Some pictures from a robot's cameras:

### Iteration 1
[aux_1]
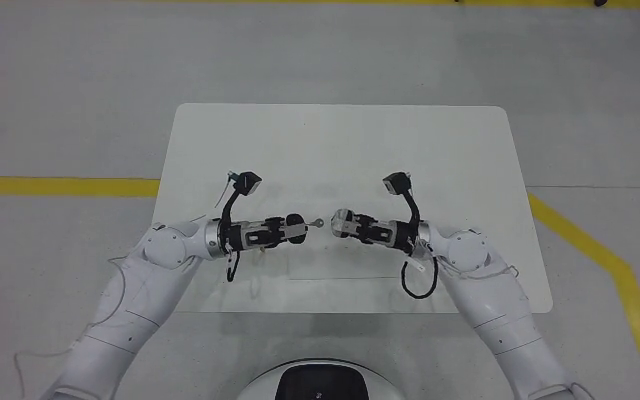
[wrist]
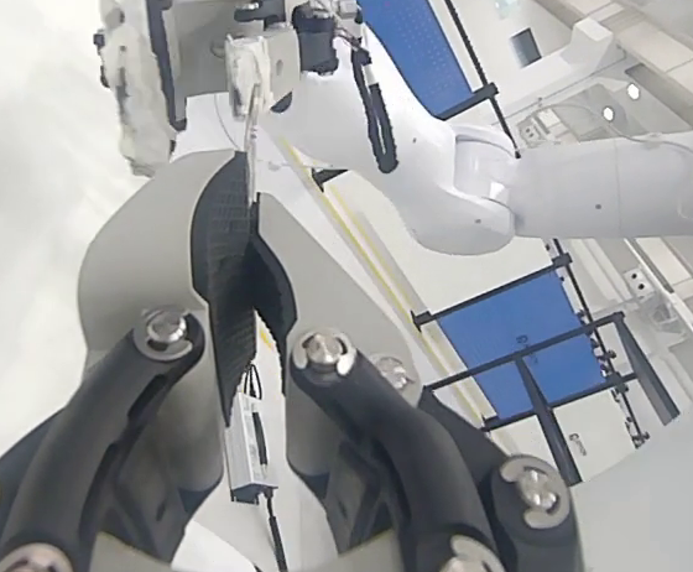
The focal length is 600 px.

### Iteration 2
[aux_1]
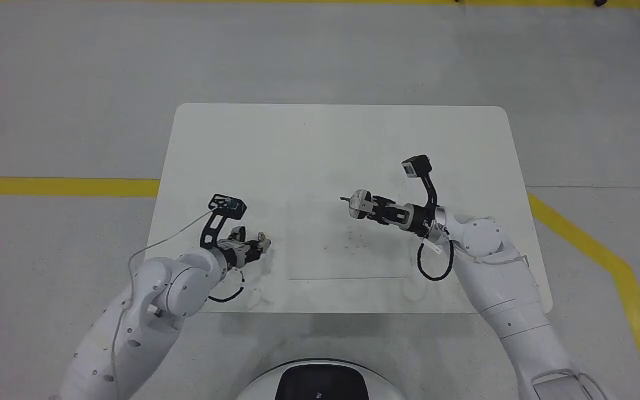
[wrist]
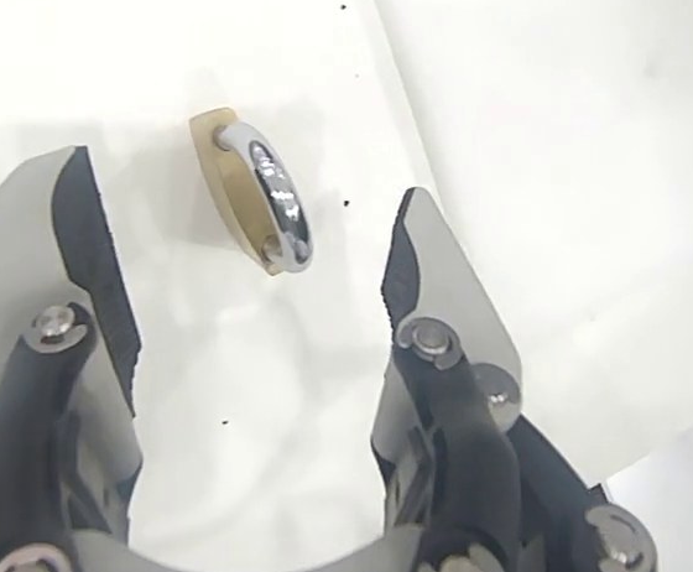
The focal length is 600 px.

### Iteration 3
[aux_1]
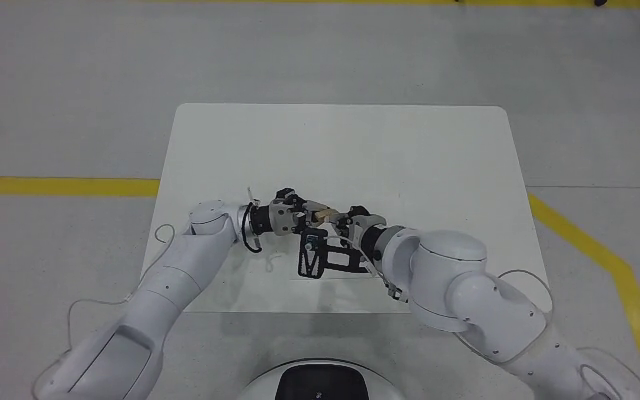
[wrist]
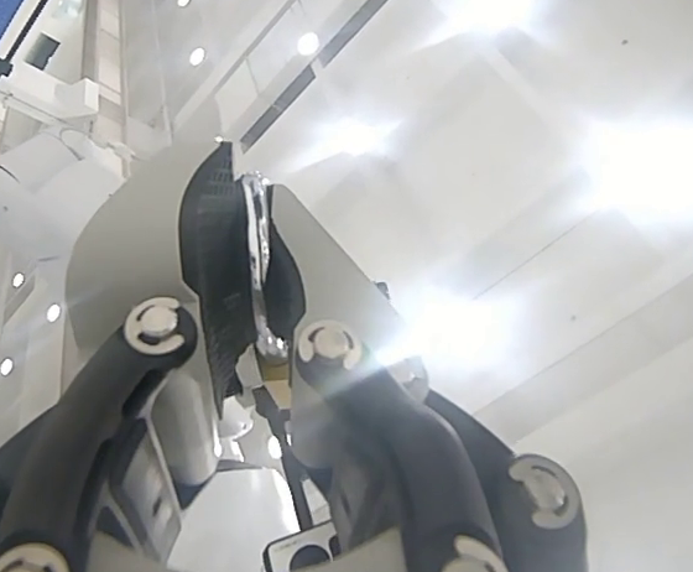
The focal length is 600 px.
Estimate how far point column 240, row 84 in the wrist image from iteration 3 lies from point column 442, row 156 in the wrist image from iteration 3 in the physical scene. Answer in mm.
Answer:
3414
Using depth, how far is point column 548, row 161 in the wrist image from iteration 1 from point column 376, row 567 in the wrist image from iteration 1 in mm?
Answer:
512
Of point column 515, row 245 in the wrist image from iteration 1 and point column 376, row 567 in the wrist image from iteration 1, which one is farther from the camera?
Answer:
point column 515, row 245 in the wrist image from iteration 1
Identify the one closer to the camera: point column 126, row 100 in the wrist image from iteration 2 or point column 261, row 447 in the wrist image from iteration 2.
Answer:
point column 126, row 100 in the wrist image from iteration 2
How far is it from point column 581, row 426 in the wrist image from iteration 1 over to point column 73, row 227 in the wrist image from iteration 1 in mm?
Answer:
6119
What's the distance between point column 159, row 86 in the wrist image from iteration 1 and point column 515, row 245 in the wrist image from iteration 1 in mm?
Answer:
4251
